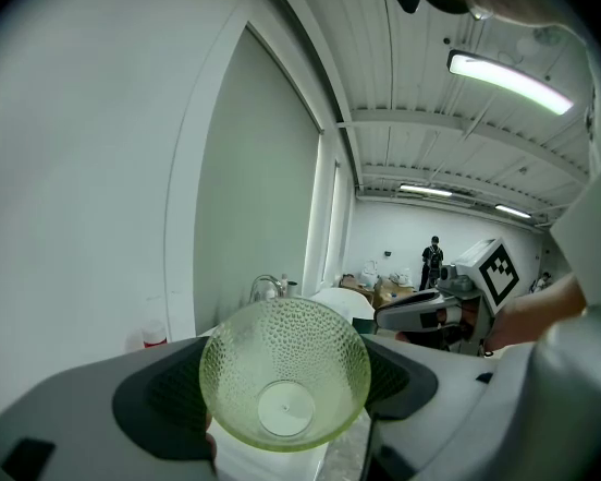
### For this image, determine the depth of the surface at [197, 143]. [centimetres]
About 41.6 centimetres.

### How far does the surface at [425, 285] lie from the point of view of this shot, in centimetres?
Approximately 361.6 centimetres.

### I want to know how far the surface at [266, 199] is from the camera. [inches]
The depth is 41.3 inches.

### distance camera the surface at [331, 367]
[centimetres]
The camera is 8.9 centimetres from the surface at [331, 367].

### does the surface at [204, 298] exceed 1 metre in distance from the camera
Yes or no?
no

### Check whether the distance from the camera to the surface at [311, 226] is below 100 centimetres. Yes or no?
no

